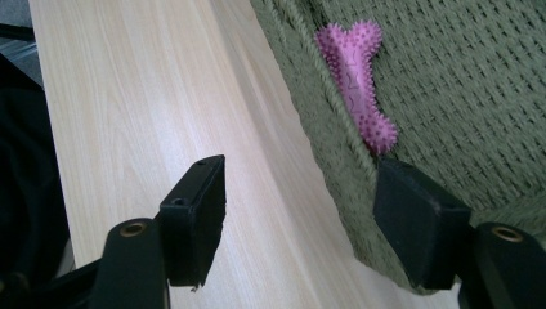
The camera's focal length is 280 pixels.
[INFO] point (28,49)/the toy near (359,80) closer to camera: the toy near (359,80)
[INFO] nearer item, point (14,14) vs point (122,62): point (122,62)
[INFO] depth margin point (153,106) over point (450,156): 5 cm
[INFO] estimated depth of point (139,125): 28 cm
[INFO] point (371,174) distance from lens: 10 cm
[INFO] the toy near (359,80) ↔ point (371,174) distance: 14 cm
